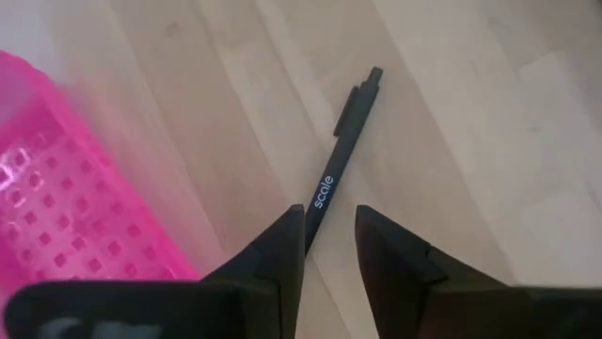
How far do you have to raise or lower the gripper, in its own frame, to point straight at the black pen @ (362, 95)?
up 0.035 m
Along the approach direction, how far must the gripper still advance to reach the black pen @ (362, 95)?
0.072 m
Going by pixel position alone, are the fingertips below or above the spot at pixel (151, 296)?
above
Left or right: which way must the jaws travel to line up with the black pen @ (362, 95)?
right
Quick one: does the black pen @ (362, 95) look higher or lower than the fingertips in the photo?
higher
